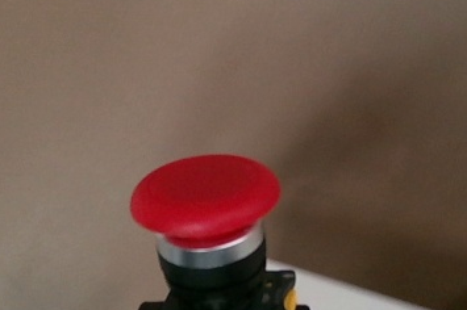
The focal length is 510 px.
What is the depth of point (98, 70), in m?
0.46
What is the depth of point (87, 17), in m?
0.45
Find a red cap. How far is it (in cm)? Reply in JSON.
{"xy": [203, 201], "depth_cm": 12.7}
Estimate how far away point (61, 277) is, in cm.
56.8
